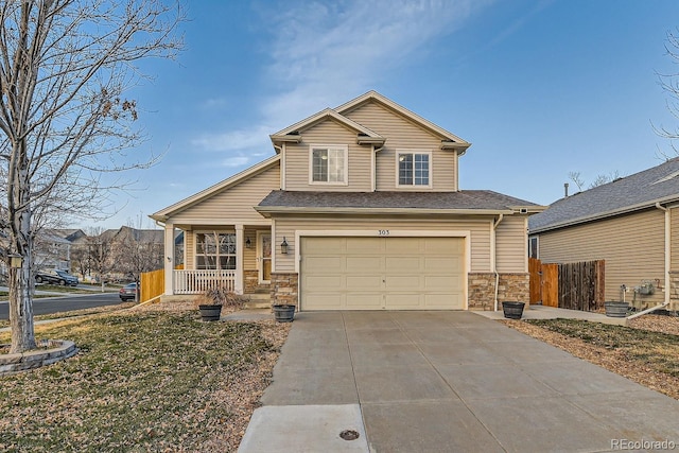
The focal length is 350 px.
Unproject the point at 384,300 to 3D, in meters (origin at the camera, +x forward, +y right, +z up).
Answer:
(10.77, 1.37, -2.26)

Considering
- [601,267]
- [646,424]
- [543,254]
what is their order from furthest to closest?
[543,254] → [601,267] → [646,424]

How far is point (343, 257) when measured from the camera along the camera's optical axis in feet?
35.4

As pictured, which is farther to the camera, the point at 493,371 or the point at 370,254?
the point at 370,254

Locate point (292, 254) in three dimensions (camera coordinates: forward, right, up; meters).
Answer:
(10.62, -1.42, -0.83)

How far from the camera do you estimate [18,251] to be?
6.15m

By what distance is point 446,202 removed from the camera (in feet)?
37.3

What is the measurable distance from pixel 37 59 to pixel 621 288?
16648 millimetres

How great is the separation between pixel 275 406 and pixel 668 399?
495 centimetres

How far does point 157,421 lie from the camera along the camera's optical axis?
3.81m

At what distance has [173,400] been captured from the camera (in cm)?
436

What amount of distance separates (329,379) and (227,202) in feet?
30.1

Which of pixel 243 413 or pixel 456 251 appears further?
pixel 456 251

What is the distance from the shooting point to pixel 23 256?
6215 mm

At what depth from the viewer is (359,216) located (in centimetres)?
1069

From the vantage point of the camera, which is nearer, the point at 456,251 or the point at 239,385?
the point at 239,385

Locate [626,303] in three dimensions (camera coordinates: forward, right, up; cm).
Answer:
(1021, 828, -223)

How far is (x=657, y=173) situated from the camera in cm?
1418

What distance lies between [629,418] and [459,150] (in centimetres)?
1026

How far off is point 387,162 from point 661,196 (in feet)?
27.2

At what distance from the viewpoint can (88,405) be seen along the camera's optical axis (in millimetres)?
4277

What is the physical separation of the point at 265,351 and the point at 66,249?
38.2 meters

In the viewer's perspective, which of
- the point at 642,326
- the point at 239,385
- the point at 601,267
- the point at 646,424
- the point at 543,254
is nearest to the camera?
the point at 646,424
